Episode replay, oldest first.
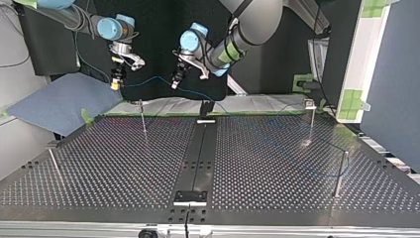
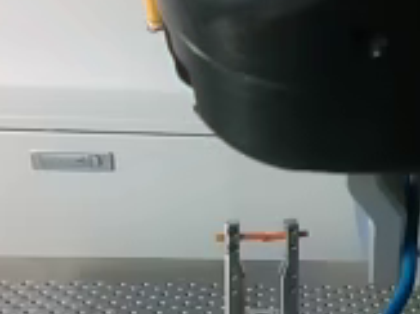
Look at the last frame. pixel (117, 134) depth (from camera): 1.20 m
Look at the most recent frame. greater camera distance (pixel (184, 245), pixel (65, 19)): pixel (65, 19)
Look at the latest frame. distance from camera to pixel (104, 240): 1.25 m
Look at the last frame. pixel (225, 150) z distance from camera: 1.19 m
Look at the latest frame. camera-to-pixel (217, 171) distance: 1.20 m
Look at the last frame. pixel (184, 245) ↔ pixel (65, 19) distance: 0.46 m
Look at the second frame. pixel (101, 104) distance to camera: 1.31 m
